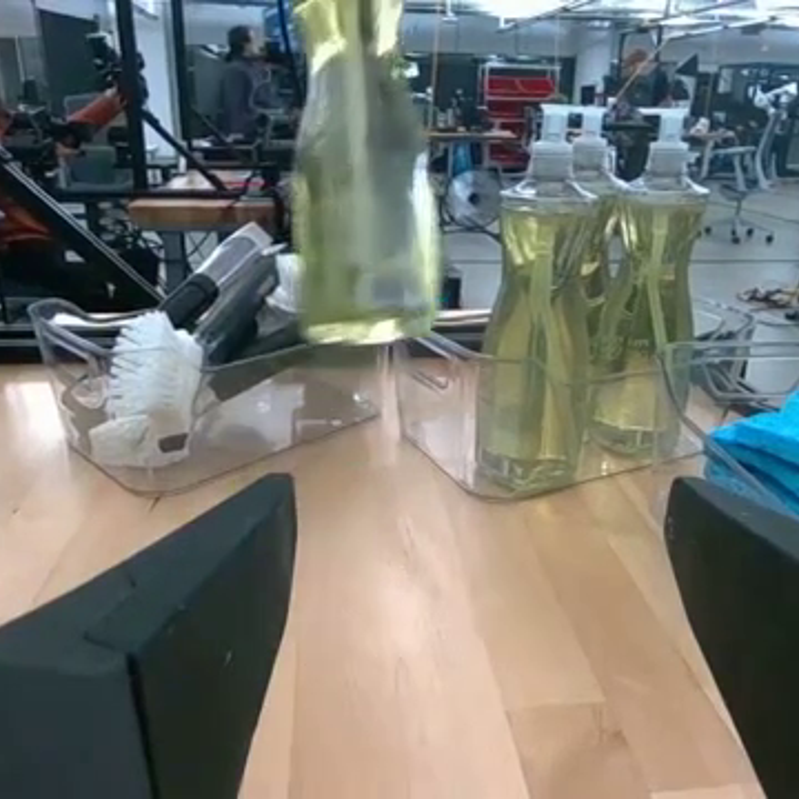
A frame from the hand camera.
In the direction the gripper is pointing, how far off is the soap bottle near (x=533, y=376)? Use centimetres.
36.3 cm

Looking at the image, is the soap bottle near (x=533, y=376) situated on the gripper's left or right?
Right

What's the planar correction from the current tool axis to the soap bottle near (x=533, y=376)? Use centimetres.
6.9 cm to the right and 9.8 cm down

